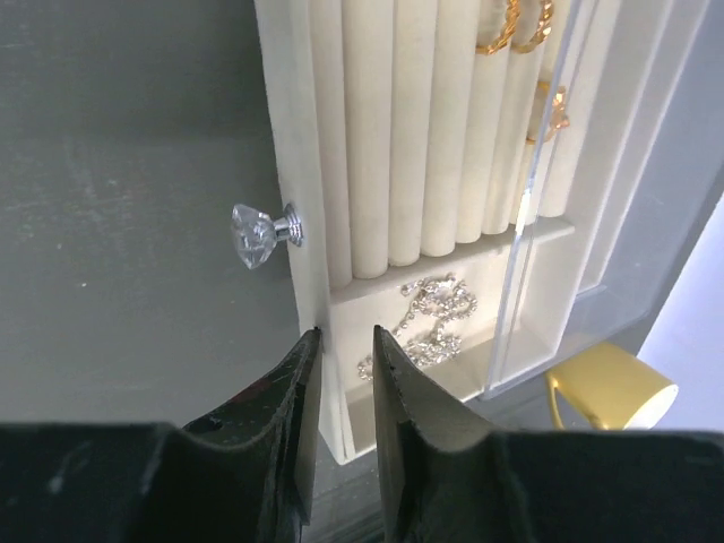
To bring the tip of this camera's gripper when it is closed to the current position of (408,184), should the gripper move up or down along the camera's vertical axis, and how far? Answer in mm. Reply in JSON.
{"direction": "up", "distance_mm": 62}

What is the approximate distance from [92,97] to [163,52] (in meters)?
0.032

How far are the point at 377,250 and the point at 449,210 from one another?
45 mm

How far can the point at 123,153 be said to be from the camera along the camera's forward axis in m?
0.182

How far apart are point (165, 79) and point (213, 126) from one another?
2.6cm

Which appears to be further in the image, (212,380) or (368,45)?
(212,380)

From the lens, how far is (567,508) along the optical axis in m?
0.031

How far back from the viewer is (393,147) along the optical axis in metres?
0.196

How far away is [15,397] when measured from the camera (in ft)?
0.700

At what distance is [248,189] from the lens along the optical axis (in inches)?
8.51

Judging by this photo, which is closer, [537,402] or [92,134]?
[92,134]

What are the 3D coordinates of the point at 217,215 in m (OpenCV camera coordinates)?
(-0.070, -0.029, 0.215)

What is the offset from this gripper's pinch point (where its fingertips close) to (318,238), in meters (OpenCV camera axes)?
(-0.011, -0.033, -0.001)

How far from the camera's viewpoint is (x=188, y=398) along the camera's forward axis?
0.873 ft

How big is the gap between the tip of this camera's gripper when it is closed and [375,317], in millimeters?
81

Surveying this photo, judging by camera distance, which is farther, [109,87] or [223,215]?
[223,215]

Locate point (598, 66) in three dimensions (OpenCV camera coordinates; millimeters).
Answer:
(123, -109, 228)

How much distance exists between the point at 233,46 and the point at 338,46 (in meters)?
0.051

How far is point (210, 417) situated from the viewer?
0.076 metres

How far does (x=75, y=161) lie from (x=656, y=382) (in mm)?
460

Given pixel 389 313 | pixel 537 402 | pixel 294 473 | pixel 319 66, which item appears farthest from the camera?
pixel 537 402

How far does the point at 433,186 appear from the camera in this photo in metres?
0.218

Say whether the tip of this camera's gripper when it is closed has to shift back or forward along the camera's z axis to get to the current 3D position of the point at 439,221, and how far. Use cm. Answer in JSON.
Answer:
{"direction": "forward", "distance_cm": 7.9}

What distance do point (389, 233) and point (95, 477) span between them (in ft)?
0.641

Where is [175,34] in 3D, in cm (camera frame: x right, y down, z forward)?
(-7.2, -9.3, 16.9)

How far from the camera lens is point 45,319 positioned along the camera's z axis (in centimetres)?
20.1

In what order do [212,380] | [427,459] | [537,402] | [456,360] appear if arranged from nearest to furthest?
[427,459]
[212,380]
[456,360]
[537,402]
